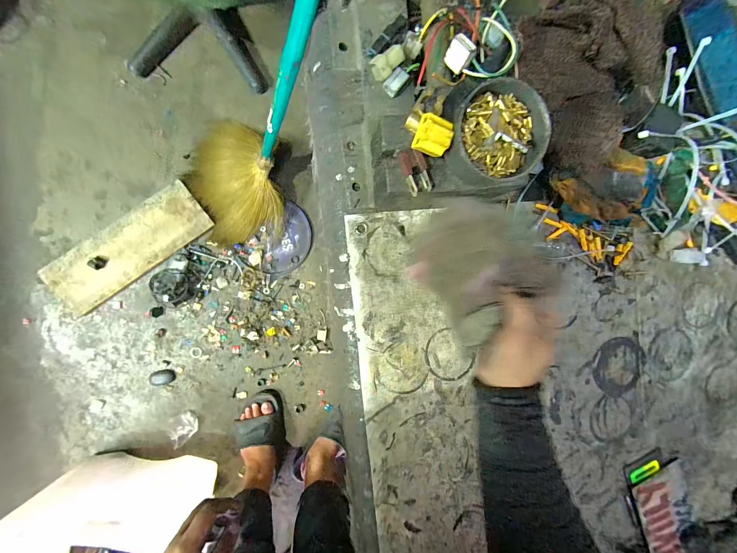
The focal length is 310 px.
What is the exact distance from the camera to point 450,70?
0.308m

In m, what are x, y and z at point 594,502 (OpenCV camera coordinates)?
(0.327, 0.326, 0.447)

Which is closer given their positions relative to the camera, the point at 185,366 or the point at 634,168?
the point at 634,168

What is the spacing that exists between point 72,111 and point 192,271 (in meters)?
0.493

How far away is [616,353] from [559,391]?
96 millimetres

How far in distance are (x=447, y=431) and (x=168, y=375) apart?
81.3 cm

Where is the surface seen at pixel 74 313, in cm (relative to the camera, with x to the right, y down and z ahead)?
(-77.8, 9.8, 82.0)

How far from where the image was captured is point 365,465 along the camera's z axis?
0.397 meters

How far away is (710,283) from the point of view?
461 mm

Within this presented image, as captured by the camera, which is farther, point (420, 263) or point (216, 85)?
point (216, 85)

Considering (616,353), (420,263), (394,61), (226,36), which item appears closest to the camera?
(394,61)

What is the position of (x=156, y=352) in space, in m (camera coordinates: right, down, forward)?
(-0.592, 0.211, 0.862)

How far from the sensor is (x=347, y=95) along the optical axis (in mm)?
360

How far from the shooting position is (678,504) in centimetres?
45.5

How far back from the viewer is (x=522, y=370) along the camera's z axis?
0.863ft

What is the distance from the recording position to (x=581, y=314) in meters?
0.425

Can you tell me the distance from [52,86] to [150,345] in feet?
2.311

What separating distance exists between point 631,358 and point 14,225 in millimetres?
1679

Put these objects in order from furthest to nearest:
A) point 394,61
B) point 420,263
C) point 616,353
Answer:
point 616,353 → point 420,263 → point 394,61

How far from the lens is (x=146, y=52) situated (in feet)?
2.617

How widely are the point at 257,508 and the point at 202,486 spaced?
290 millimetres

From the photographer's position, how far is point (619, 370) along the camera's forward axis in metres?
0.432
